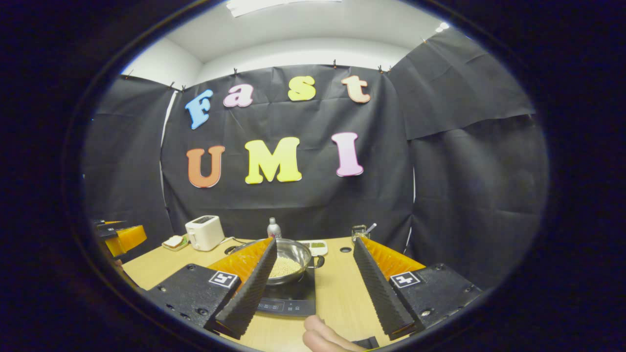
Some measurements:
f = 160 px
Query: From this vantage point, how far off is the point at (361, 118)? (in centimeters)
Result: 93.2cm
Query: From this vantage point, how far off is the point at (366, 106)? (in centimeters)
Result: 93.5cm
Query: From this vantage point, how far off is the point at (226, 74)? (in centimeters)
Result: 95.1cm
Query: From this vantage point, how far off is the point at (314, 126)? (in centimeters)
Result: 96.2cm
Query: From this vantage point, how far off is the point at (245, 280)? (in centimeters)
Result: 7.2cm
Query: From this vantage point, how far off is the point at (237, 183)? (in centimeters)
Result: 93.6cm
